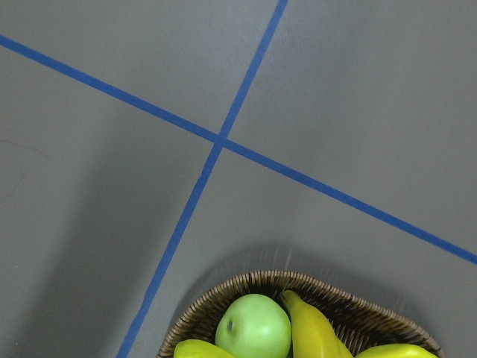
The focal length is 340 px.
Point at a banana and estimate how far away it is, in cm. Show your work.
Pixel: (315, 339)
Opposite edges: (291, 328), (328, 320)
Size in pixels = sqrt((328 - 291)^2 + (328 - 320)^2) = 38 px
Actual size ≈ 3.2 cm
Distance from the camera = focal length * actual size / size in pixels = 340 * 3.2 / 38 = 28.6 cm
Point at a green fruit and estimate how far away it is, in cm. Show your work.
Pixel: (254, 330)
Opposite edges: (218, 325), (290, 325)
Size in pixels = 290 - 218 = 72 px
Actual size ≈ 6.8 cm
Distance from the camera = focal length * actual size / size in pixels = 340 * 6.8 / 72 = 32.1 cm
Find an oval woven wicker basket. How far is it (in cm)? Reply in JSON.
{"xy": [363, 324], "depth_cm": 35.7}
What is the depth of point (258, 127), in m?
0.382
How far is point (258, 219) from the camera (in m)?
0.375
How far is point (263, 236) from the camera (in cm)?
37.4
